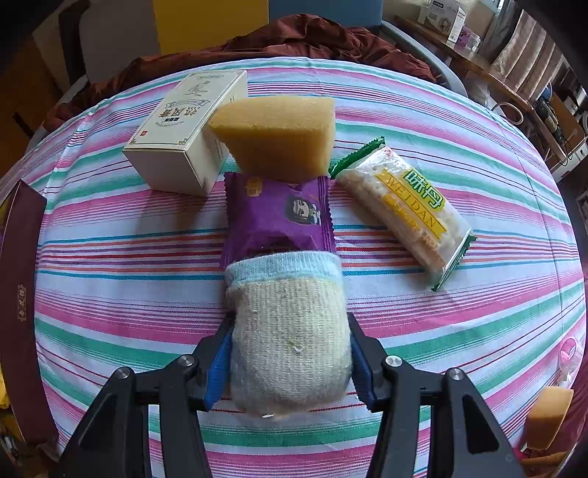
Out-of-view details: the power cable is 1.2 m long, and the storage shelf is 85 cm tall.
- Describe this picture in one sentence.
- A black gripper holds a beige fabric-like object with a light blue edge above a table with a striped cloth, where a few packaged items and a yellow block are set out.
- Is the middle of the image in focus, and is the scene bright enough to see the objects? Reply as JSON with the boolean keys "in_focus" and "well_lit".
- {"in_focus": true, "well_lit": true}
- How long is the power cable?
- The power cable is 1.2 m long.
- What is the distance between the camera and the point at [105, 208]?
- 5.5 in
- For the log: distance between the white box at [183, 135] and the point at [359, 407]?
- 7.2 in
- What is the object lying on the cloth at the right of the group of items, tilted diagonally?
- It is a snack in a clear wrapper with green ends and yellow lettering.
